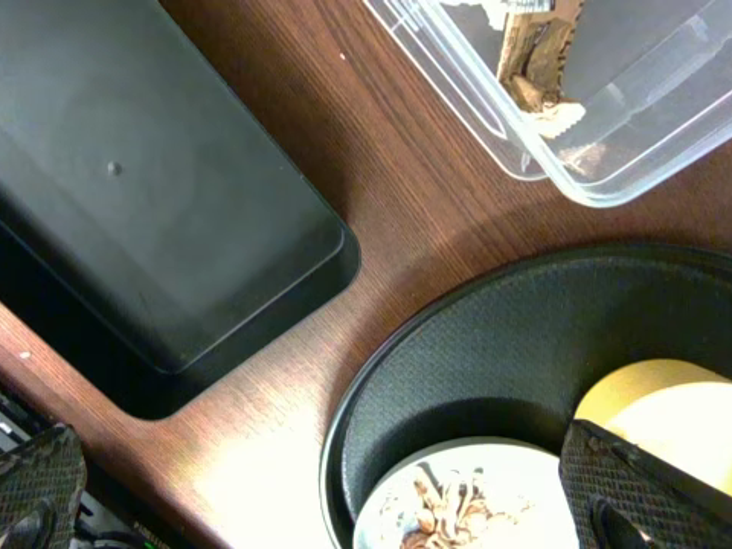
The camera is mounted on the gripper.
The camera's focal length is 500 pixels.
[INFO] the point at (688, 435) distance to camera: 0.31 m.
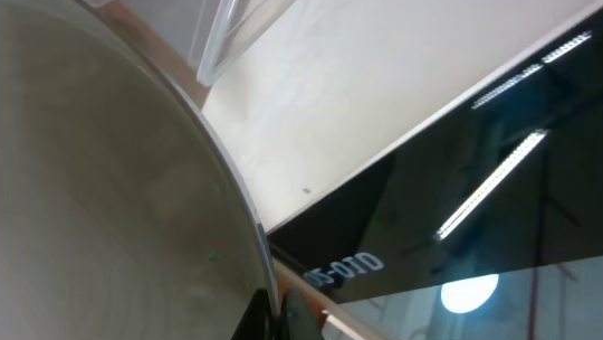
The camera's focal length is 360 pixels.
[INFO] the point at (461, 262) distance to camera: 0.87 m.
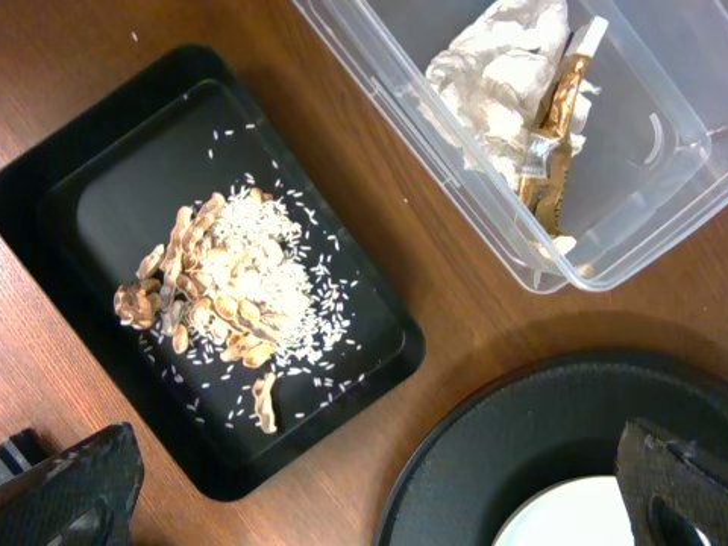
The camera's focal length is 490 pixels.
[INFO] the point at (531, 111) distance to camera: 0.34 m.
